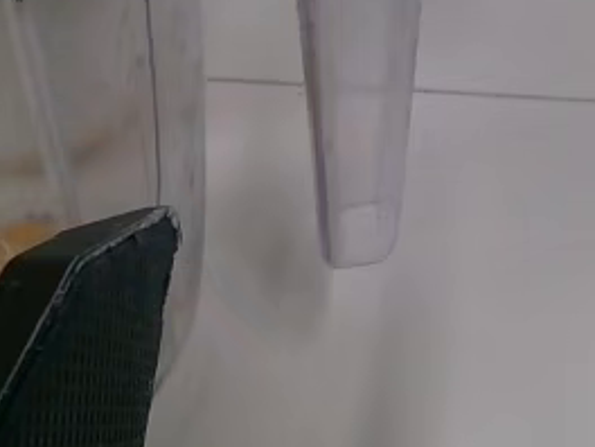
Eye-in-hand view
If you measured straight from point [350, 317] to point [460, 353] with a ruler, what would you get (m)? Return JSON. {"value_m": 0.035}
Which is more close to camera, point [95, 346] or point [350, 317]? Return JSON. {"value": "point [95, 346]"}
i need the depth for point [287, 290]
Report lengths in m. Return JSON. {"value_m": 0.283}
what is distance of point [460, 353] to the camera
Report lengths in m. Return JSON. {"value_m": 0.263}
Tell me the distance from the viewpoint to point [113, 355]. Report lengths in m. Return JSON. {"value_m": 0.083}
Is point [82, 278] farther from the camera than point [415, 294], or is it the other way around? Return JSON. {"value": "point [415, 294]"}
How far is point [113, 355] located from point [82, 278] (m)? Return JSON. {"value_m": 0.009}
